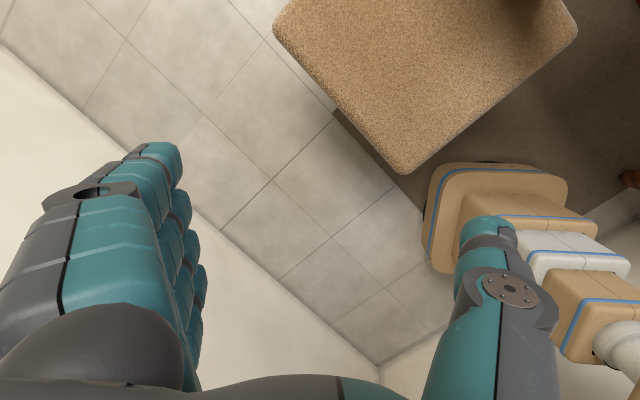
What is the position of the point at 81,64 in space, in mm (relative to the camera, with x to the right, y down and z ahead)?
(-1123, -638, 1303)

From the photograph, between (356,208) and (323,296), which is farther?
(323,296)

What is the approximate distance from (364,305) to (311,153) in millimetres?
975

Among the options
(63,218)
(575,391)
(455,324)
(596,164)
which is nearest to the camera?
(63,218)

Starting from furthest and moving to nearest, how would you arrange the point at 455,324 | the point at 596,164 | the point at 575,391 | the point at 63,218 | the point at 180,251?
the point at 596,164 → the point at 575,391 → the point at 180,251 → the point at 455,324 → the point at 63,218

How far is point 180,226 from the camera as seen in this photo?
14.4 centimetres

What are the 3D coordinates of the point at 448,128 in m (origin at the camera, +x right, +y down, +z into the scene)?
(0.373, -0.207, 0.803)

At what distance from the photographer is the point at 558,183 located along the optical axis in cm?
113.0

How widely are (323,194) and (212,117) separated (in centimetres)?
66.3

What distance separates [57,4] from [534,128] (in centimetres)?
218.4

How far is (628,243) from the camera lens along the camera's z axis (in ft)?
4.292

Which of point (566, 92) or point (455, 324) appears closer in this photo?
point (455, 324)

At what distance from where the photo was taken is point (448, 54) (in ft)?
2.413

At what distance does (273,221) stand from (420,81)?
1028 millimetres

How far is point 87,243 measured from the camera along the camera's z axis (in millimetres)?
61

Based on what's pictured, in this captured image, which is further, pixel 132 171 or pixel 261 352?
pixel 261 352

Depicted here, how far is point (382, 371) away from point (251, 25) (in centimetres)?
208.9

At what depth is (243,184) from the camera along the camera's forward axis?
4.780 feet

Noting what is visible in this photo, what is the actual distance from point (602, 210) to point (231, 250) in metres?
1.899

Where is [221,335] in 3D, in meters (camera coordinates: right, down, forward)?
(-0.411, 0.565, 1.154)

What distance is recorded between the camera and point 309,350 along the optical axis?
1.483 m

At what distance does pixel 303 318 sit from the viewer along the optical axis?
162.1 centimetres

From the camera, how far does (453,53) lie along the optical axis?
0.734m
